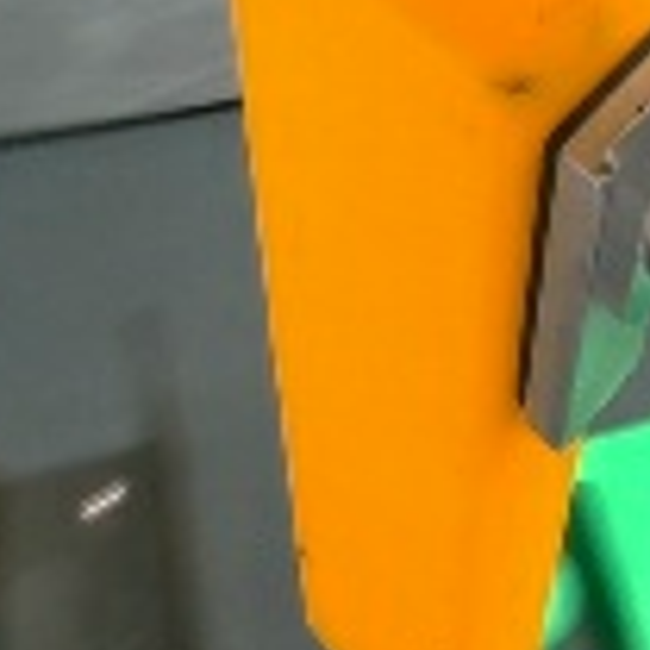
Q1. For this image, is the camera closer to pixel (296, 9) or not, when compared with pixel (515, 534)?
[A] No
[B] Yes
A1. B

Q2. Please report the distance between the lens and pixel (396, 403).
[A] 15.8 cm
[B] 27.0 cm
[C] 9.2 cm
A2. A

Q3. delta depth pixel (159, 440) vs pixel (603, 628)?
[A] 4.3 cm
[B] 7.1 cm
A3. B

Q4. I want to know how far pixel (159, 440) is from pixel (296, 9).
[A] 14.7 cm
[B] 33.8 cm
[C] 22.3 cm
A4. B

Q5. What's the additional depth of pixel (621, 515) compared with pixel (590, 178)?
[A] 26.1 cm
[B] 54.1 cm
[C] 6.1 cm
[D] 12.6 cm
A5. A

